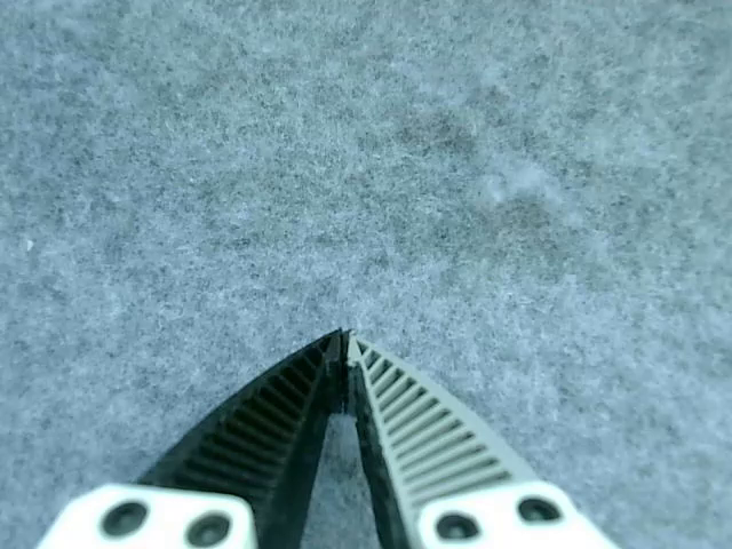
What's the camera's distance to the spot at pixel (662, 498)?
12.0cm

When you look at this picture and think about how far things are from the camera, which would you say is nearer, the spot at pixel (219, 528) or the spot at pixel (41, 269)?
The spot at pixel (219, 528)

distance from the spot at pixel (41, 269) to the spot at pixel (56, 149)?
3.3cm

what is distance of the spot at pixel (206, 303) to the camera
13.6cm

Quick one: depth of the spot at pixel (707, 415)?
12.2cm

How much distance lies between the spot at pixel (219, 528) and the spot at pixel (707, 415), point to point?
11.2cm

